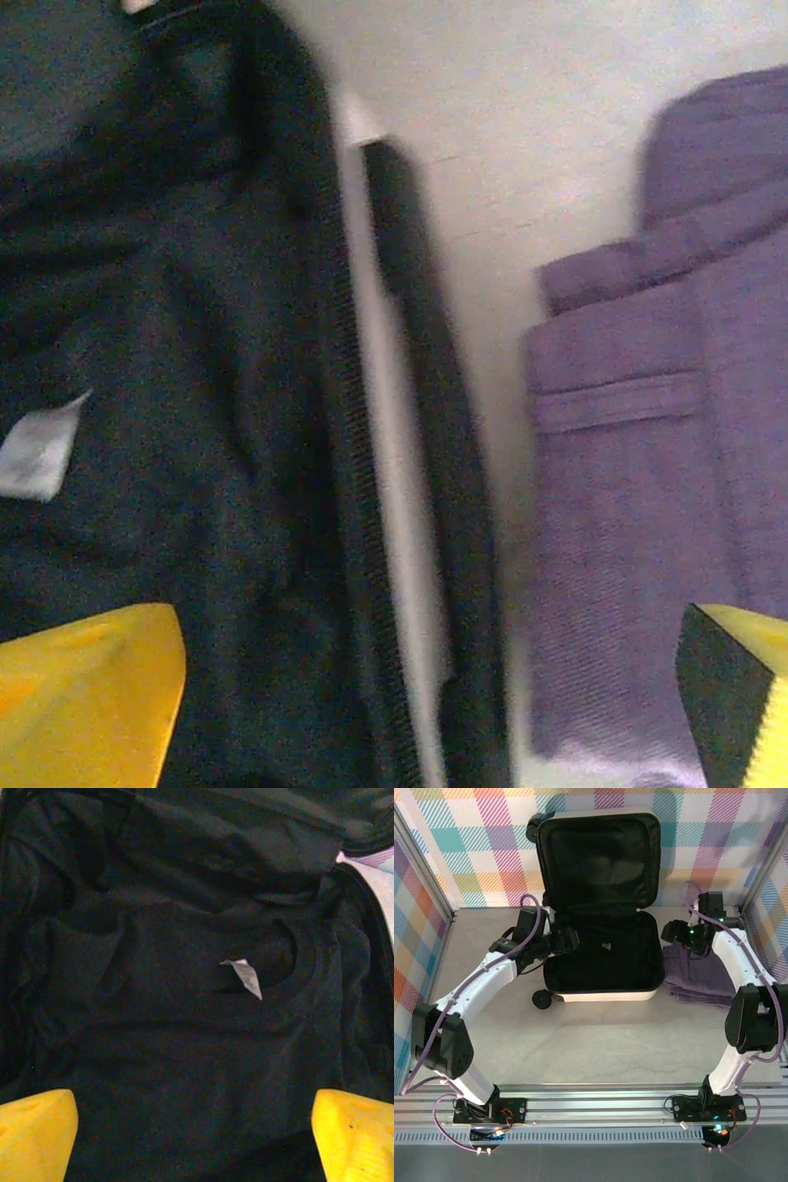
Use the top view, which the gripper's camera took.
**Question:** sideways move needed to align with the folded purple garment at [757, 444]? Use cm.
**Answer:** Around 9.7 centimeters right.

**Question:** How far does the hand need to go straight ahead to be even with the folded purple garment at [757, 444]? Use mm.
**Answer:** 95 millimeters.

